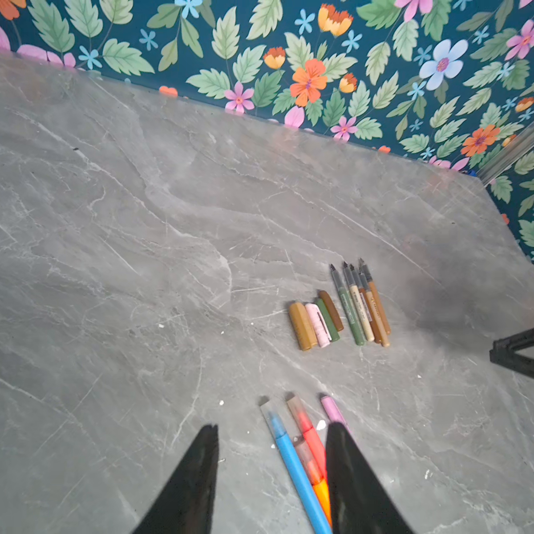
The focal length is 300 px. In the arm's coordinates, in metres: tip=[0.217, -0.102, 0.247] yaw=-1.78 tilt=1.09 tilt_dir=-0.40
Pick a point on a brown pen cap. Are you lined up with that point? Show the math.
Brown pen cap: pixel (323, 293)
Going straight down, the gripper lands at: (184, 473)
Gap right in the picture: about 0.159 m
Gap up in the picture: about 0.204 m
Picture right, in the arm's axes = (cos(yaw), sin(yaw)) = (cos(-1.78), sin(-1.78)) = (-0.208, -0.978)
Picture up, in the arm's axes = (-sin(yaw), cos(yaw)) = (0.978, -0.208)
Move = gap right * picture right + gap up * picture up = 0.159 * (-0.208, -0.978) + 0.204 * (0.978, -0.208) = (0.166, -0.198) m
Goal = tip + move = (0.217, -0.102) + (0.166, -0.198) = (0.383, -0.300) m
Length of the move = sqrt(0.166^2 + (-0.198)^2) = 0.258 m
Lined up (within 0.02 m)? 0.258 >= 0.02, so no
